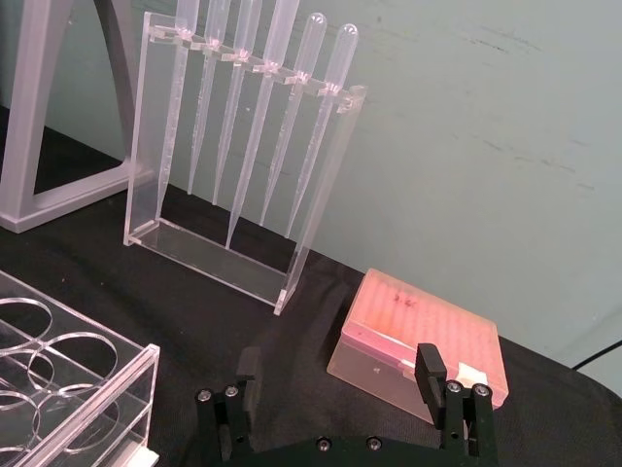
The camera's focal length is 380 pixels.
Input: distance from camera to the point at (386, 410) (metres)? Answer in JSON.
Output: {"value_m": 0.277}
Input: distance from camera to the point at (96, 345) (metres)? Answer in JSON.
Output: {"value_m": 0.247}
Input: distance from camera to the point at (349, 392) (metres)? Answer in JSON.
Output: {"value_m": 0.280}
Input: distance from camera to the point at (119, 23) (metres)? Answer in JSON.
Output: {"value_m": 0.321}
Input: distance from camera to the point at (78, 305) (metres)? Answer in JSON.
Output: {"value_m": 0.274}
